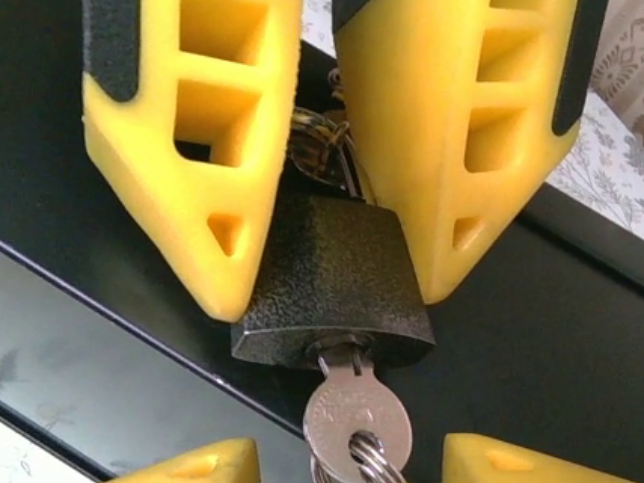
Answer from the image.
Looking through the camera, the padlock near 334,276 is about 91 mm away.
The 3D distance between the key near 355,418 and the padlock near 334,276 comes to 21 mm.
Measured from the camera, the key near 355,418 is 85 mm away.
Seen from the camera, of the point at 243,183 and the point at 302,126 the further one is the point at 302,126.
Taking depth into account, the point at 349,470 and the point at 302,126 are 76 mm apart.
